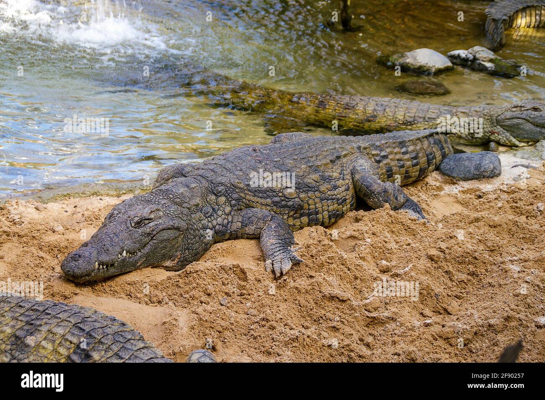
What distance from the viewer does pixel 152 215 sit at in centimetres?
401

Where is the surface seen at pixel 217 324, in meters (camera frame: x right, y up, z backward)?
(-0.39, -0.88, -3.33)

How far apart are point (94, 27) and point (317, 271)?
9857 mm

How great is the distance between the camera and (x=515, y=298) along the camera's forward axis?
3.20 m

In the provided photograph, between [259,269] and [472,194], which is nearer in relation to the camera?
[259,269]

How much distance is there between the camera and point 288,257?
4.06 m

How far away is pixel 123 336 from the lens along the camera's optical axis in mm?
2631

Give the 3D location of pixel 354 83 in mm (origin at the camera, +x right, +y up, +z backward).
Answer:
(1692, 2410, -9742)

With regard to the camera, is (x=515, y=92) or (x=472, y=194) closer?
(x=472, y=194)

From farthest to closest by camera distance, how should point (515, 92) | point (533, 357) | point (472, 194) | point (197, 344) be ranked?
point (515, 92), point (472, 194), point (197, 344), point (533, 357)

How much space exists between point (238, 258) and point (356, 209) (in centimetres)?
173

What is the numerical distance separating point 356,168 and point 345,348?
2582mm

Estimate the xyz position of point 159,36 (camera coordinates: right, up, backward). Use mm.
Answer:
(-2658, 3827, -11062)

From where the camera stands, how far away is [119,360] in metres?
2.45

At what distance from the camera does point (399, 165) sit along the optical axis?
5617mm

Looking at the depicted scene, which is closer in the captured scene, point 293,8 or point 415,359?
point 415,359

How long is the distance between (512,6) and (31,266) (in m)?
12.8

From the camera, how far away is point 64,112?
7.08 meters

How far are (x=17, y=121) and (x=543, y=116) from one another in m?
7.39

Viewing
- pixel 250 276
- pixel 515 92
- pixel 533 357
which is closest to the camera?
pixel 533 357

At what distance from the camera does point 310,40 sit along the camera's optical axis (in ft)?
38.0

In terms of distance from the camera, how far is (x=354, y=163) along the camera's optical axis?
532 centimetres

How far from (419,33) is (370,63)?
2.21m
